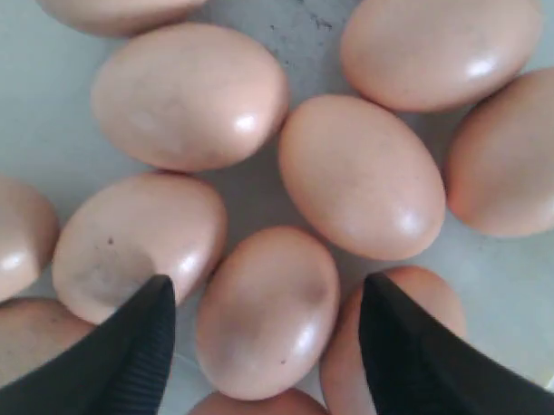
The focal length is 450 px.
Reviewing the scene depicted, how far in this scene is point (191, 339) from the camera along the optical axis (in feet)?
0.585

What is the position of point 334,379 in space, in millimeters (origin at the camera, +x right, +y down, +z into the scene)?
(18, 55, 148)

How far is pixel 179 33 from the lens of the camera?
12.6cm

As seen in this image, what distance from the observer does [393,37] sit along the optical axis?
0.416 feet

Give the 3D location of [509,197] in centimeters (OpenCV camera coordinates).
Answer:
(7.0, -0.3, 13.6)

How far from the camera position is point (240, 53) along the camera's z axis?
0.128 meters

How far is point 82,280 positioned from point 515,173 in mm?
131

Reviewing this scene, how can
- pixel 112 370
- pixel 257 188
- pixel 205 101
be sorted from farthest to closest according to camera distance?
pixel 257 188, pixel 205 101, pixel 112 370

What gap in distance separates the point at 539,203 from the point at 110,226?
126 millimetres

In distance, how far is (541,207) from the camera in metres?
0.134

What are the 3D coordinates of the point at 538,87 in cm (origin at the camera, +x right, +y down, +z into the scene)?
(7.7, -3.6, 13.3)

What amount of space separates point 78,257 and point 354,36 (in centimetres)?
10.5

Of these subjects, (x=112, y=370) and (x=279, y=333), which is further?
(x=279, y=333)

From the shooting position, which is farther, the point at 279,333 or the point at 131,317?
the point at 279,333

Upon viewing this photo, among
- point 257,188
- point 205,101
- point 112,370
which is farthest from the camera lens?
point 257,188

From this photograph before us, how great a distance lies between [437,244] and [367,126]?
71 millimetres

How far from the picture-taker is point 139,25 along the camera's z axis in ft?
0.429

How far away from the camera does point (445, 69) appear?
128mm

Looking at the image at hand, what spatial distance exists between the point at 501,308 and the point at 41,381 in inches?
6.73

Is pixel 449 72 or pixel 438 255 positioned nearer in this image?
pixel 449 72

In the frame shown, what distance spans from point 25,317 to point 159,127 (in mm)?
74

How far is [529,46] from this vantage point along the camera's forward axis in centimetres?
13.2

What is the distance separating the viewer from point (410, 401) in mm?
87
